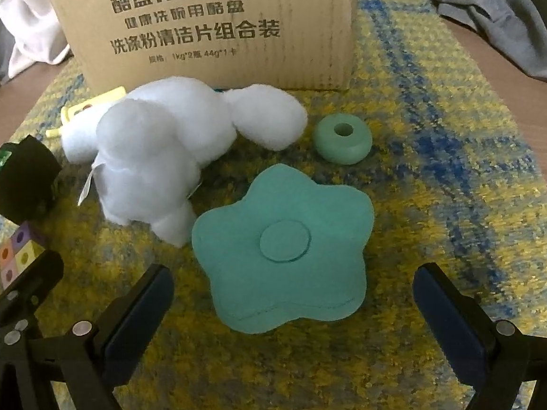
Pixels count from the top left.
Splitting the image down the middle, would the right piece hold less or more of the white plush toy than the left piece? Less.
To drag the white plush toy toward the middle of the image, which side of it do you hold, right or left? Right.
